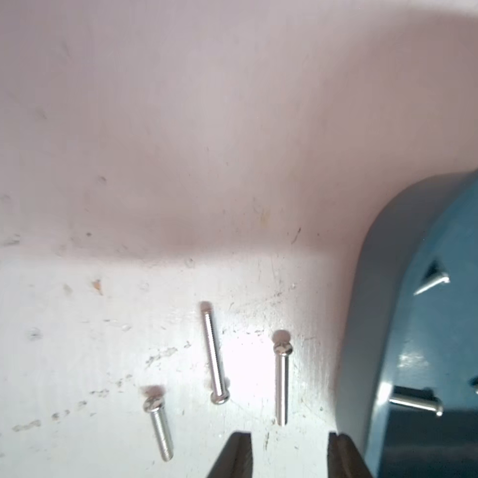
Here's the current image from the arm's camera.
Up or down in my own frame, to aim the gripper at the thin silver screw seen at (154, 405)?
Down
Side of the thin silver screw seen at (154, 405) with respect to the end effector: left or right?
left
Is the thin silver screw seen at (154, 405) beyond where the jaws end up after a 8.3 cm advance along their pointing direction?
Nope
